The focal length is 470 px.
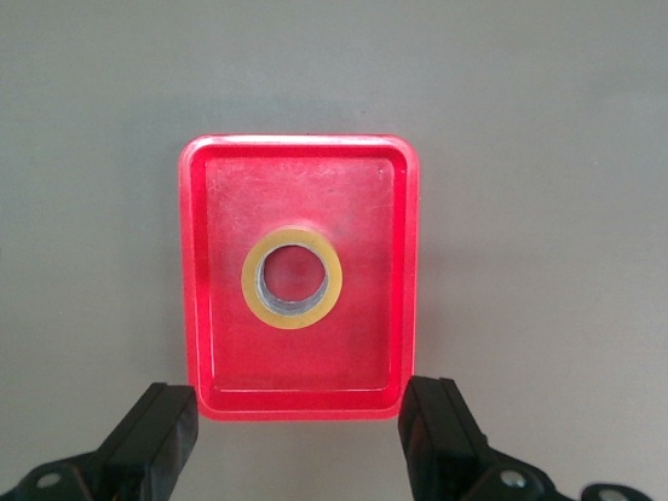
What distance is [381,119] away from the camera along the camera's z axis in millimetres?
535

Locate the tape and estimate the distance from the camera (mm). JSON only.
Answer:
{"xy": [293, 278], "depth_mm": 563}

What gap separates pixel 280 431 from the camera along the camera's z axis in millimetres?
594

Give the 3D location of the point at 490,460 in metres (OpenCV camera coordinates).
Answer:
(0.055, 0.074, 0.166)

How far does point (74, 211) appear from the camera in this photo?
1.786 ft

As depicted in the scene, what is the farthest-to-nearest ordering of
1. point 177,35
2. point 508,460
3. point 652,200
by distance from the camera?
point 652,200 → point 177,35 → point 508,460

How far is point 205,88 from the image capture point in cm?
52.5

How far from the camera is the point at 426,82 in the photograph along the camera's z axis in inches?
20.83

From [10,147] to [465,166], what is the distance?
527 millimetres

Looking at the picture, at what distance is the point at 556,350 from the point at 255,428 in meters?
0.39

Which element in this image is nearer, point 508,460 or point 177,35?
point 508,460

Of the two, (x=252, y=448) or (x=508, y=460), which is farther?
(x=252, y=448)

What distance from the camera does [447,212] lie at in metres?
0.55

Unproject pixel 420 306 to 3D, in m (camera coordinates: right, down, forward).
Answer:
(0.105, 0.068, 0.572)

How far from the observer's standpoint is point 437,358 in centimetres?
58.3

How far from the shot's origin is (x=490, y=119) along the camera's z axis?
53.7cm

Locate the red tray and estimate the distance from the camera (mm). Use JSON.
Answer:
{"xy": [293, 144], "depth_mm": 518}

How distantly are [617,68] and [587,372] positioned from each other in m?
0.37

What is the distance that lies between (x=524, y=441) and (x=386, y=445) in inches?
7.02
